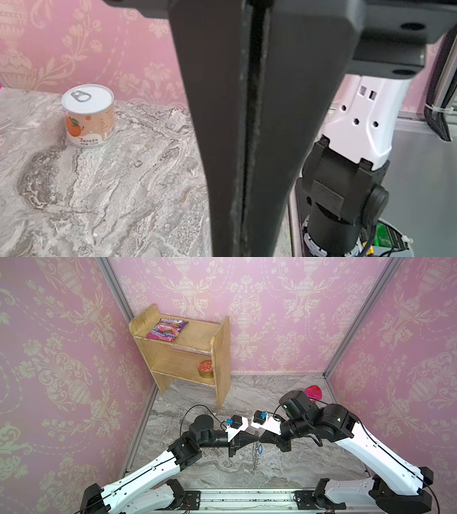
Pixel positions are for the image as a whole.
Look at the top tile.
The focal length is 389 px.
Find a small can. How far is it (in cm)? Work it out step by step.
Position in the image: (87, 116)
Edges: (85, 85), (94, 146)
Apparent size = √((94 - 85)² + (146 - 85)²) = 62 px
Actual size ≈ 9.0 cm
Distance from the camera = focal length × actual size / apparent size = 389 × 9.0 / 62 = 56.5 cm
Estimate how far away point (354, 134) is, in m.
0.396
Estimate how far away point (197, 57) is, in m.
0.094
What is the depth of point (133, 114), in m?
0.675
